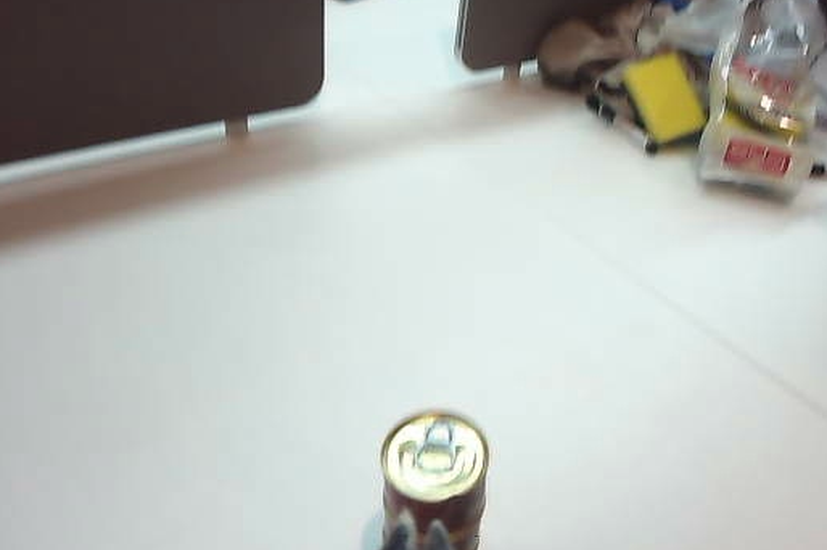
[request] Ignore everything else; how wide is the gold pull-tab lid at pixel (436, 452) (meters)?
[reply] 0.052 meters
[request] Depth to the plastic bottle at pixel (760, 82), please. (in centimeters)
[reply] 85.7 centimeters
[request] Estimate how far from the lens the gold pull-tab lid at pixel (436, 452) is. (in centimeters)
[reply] 36.6 centimeters
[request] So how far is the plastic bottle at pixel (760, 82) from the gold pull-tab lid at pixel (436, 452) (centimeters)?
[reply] 67.3 centimeters
